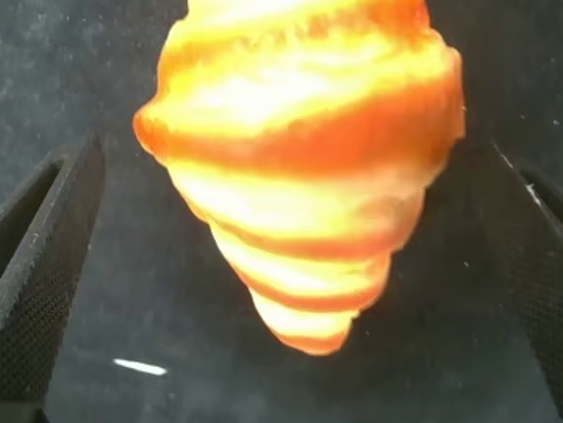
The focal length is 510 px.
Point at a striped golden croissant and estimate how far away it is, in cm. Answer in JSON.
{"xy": [301, 122], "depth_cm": 10.9}
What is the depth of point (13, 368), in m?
0.080
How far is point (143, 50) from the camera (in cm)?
14.8
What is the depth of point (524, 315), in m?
0.103
